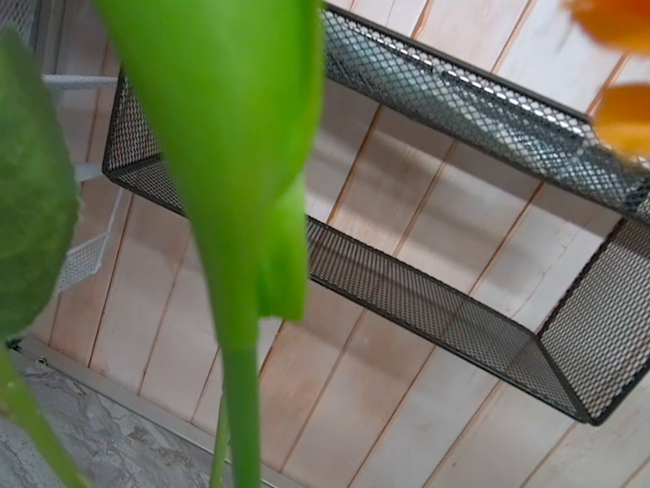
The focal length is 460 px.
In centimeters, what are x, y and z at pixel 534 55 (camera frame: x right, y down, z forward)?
(14.5, -12.4, 37.6)

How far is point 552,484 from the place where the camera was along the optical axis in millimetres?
462

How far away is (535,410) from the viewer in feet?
1.465

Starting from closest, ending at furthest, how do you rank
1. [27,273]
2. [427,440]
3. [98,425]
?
[27,273] < [98,425] < [427,440]

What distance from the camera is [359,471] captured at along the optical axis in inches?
18.85

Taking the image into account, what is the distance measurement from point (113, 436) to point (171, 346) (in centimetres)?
10.1

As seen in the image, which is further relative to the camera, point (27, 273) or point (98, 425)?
point (98, 425)

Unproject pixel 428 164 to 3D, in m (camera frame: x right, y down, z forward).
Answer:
(0.078, -0.058, 0.400)

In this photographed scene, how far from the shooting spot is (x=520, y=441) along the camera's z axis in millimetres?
455

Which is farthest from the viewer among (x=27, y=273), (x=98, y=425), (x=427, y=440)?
(x=427, y=440)

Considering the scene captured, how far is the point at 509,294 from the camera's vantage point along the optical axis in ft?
1.379

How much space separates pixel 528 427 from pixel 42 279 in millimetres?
471

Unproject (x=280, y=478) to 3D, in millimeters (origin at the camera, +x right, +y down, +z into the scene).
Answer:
(-49, 230, 463)

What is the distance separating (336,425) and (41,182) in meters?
0.449

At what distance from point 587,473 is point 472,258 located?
224 millimetres

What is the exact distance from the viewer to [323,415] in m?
0.468

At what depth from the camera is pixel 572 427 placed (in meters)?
0.447

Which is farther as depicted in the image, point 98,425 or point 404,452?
point 404,452

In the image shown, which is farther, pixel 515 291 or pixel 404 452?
pixel 404 452

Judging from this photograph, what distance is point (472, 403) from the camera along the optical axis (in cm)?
45.0

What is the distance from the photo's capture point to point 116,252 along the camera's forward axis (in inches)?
17.57

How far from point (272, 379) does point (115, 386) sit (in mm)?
174
